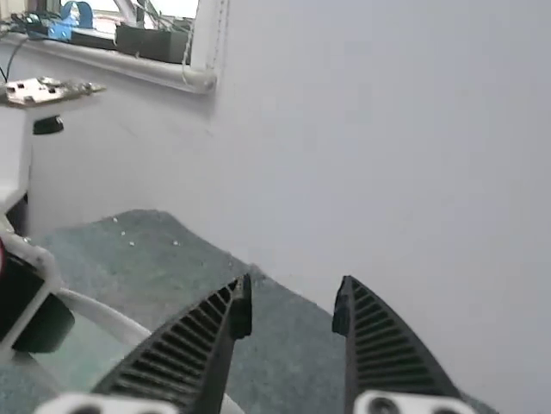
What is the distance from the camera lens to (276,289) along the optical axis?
554mm

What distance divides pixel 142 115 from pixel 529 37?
1.848ft

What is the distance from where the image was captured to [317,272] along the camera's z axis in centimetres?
53.4

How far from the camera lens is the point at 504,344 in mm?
411

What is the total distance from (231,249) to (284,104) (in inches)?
9.85

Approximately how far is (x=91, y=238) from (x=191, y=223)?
0.157 m

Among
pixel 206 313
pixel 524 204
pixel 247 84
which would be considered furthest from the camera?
pixel 247 84

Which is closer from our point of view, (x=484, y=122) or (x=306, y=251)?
(x=484, y=122)

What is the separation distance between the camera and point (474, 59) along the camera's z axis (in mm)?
367

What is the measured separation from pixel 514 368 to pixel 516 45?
32.1 cm

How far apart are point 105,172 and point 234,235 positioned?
34.2 cm

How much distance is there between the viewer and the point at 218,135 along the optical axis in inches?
22.79

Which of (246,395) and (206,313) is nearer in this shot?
(206,313)

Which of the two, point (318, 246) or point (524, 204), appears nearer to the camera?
point (524, 204)

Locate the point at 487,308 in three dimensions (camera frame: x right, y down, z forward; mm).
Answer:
(218, 108, 416)

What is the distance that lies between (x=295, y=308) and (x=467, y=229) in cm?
23.7

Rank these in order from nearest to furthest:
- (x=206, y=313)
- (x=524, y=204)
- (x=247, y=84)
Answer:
(x=206, y=313), (x=524, y=204), (x=247, y=84)

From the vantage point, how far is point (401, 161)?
0.431 m

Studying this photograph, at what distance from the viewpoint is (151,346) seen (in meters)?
0.090

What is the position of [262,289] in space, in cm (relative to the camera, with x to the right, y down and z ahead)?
(-3.0, 11.6, 55.0)

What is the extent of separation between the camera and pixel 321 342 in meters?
0.472

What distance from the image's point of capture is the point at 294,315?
1.676 ft

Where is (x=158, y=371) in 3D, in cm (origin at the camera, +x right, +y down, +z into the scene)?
(-2.7, 3.5, 8.3)
